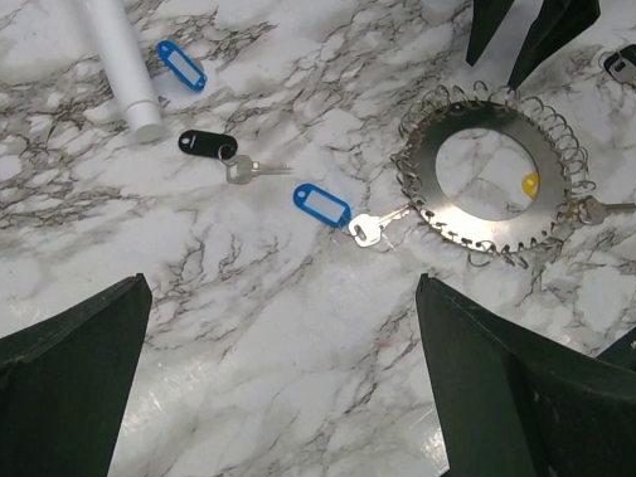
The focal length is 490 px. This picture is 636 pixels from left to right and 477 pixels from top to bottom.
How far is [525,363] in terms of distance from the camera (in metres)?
0.084

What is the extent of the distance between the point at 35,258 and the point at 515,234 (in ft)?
1.198

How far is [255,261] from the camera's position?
368 millimetres

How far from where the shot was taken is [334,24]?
17.64 inches

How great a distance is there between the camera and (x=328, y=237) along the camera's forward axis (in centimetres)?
37.9

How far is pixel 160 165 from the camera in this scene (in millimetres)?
387

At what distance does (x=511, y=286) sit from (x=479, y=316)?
0.290 meters

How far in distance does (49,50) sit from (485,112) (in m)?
0.382

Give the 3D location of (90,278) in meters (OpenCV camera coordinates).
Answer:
(-0.166, 0.029, 0.353)

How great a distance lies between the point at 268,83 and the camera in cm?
42.1

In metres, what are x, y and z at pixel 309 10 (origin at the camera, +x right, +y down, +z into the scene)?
(-0.008, -0.212, 0.451)

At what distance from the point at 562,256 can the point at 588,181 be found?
73 mm

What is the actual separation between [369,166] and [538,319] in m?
0.173

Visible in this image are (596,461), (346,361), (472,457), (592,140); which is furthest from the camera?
(592,140)

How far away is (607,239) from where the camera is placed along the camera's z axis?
398 mm

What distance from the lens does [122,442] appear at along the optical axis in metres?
0.320

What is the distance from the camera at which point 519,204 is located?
0.402m

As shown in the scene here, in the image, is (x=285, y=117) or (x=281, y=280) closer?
(x=281, y=280)

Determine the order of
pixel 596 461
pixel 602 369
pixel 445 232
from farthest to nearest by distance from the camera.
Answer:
pixel 445 232, pixel 602 369, pixel 596 461

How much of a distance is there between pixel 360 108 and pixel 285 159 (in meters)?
0.081

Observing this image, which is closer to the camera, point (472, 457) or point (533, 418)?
point (533, 418)

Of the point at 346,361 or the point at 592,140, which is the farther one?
the point at 592,140

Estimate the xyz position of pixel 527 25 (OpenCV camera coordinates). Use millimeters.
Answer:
(198, -202, 466)
